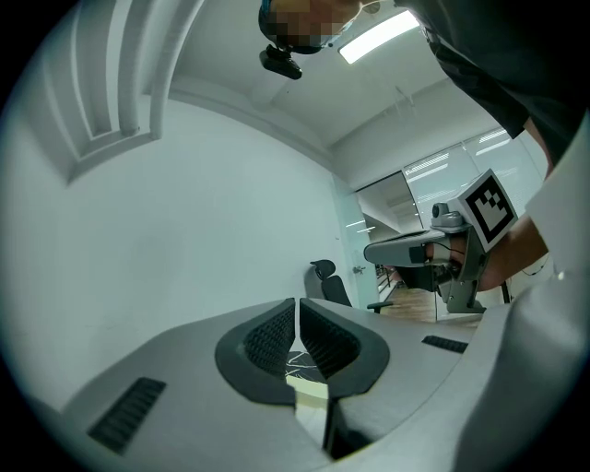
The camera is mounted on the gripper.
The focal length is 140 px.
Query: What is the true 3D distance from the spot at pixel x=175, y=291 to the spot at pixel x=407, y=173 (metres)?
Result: 3.00 metres
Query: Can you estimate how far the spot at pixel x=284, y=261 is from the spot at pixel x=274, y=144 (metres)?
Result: 1.33 metres
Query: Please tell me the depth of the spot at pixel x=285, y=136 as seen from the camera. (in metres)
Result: 1.68 metres
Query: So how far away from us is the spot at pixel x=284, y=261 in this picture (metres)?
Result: 1.08 metres
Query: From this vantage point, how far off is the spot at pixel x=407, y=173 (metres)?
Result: 1.77 metres
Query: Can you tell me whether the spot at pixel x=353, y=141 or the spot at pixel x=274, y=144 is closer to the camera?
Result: The spot at pixel x=274, y=144
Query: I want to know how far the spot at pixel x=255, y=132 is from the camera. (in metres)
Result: 1.31 metres
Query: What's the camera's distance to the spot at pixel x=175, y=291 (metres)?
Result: 0.56 metres
